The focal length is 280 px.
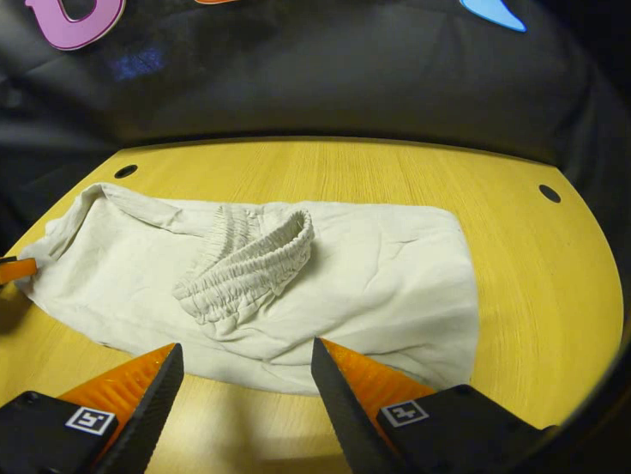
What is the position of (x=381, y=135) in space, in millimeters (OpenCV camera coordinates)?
(145, -227, 514)

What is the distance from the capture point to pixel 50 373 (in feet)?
0.530

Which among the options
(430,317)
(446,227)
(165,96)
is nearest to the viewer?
(430,317)

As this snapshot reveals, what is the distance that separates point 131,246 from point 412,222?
36.5 cm

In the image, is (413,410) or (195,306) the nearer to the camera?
(413,410)

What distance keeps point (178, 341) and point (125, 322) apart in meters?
0.077

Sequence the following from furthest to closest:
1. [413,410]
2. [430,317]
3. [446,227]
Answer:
[446,227] → [430,317] → [413,410]

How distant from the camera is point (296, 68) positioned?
391mm

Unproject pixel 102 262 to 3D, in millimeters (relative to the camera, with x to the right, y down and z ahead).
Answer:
(-296, 43, 301)

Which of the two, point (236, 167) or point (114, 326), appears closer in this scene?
point (114, 326)

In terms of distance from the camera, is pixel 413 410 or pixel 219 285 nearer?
pixel 413 410

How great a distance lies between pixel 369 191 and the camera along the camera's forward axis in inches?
15.81

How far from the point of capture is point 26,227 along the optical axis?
530mm

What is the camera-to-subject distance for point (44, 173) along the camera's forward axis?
0.432m

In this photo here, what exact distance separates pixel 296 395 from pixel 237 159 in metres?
0.465

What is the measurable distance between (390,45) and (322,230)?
379 mm

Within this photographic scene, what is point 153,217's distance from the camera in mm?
344

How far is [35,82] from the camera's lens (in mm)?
263

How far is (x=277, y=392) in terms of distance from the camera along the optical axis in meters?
0.189

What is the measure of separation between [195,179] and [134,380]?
443mm

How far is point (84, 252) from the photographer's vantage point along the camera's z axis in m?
0.295

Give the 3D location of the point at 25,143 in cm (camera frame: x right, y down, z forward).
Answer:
(-68.5, -27.3, 34.6)

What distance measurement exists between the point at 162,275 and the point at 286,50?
1.455 feet
